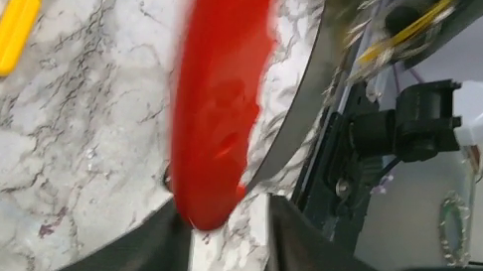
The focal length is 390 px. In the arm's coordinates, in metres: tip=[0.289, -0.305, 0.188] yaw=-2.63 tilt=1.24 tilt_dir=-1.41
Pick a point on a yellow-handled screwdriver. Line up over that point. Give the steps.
Yellow-handled screwdriver: pixel (18, 20)
Spot straight below the gripper: (62, 221)
Offset right in the image ≈ -0.049 m
Offset up in the image ≈ 0.124 m
Image right, in the arm's axes = (cos(yaw), sin(yaw)) = (cos(-2.63), sin(-2.63)) = (-0.872, -0.490)
Image up, in the arm's axes = (-sin(yaw), cos(yaw)) = (0.490, -0.872)
Move = offset right · image right + offset up · image up = -0.049 · (-0.872, -0.490) + 0.124 · (0.490, -0.872) = (0.103, -0.084) m
New position = tip + move = (0.289, -0.305) + (0.103, -0.084) = (0.392, -0.389) m
Distance to move = √(0.103² + (-0.084)²) = 0.133 m
Lined up already (within 0.02 m)? 0.133 ≥ 0.02, so no
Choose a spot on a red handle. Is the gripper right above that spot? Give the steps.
Red handle: pixel (210, 134)
Spot straight below the gripper: (62, 221)
Offset right in the image ≈ -0.039 m, after correcting for the viewing angle (in raw pixels, the point is right of the landing spot)
Offset up in the image ≈ 0.013 m
Image right, in the arm's axes = (cos(yaw), sin(yaw)) = (cos(-2.63), sin(-2.63)) = (-0.872, -0.490)
Image up, in the arm's axes = (-sin(yaw), cos(yaw)) = (0.490, -0.872)
Move = offset right · image right + offset up · image up = -0.039 · (-0.872, -0.490) + 0.013 · (0.490, -0.872) = (0.040, 0.008) m
New position = tip + move = (0.289, -0.305) + (0.040, 0.008) = (0.329, -0.297) m
Distance to move = √(0.040² + 0.008²) = 0.041 m
Lined up (within 0.02 m)? 0.041 ≥ 0.02, so no
